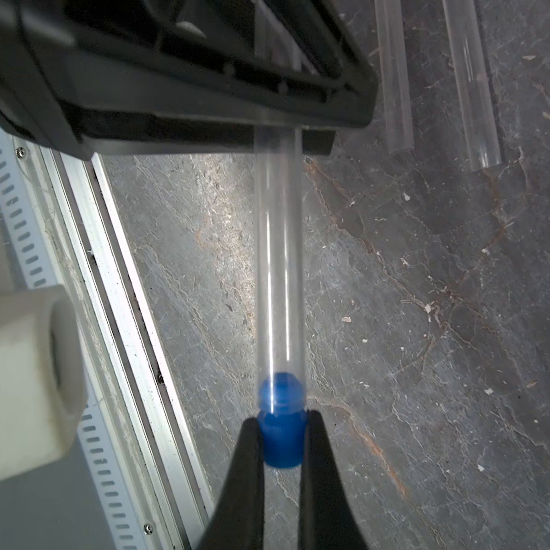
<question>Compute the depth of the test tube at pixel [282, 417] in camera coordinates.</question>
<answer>~88mm</answer>
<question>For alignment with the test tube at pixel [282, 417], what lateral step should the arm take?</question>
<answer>Right by 2mm</answer>
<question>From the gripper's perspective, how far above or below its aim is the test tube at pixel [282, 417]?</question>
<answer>Up by 13mm</answer>
